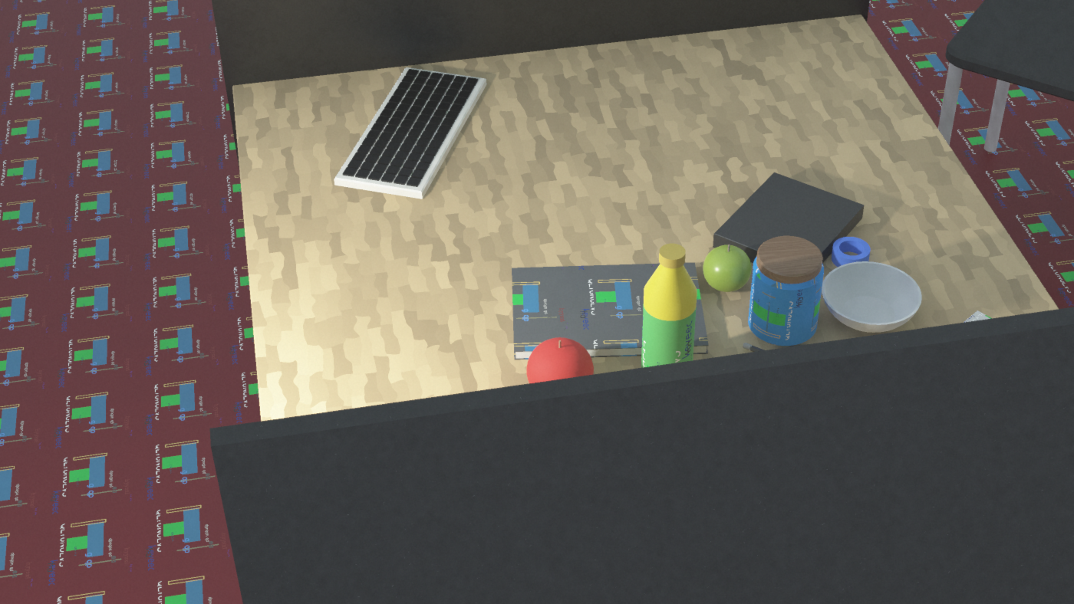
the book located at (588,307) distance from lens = 2.06 meters
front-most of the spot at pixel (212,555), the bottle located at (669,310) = The bottle located at (669,310)
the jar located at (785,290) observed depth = 1.96 meters
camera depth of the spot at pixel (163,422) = 3.09 meters
